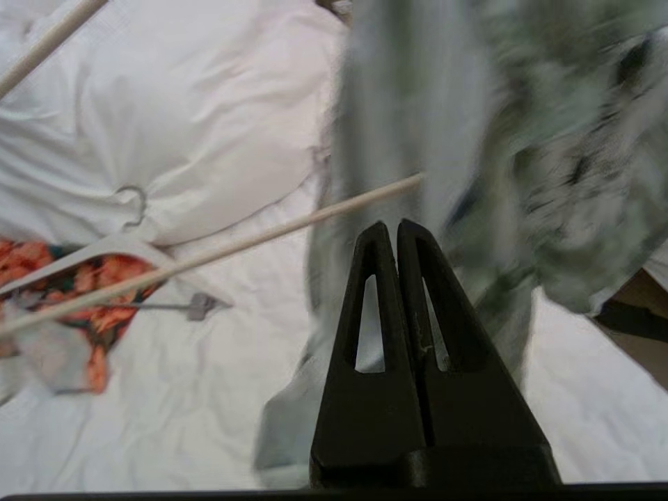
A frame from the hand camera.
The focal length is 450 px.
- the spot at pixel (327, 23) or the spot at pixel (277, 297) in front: The spot at pixel (277, 297)
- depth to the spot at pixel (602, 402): 57.6 cm
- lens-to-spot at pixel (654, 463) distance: 51.4 cm
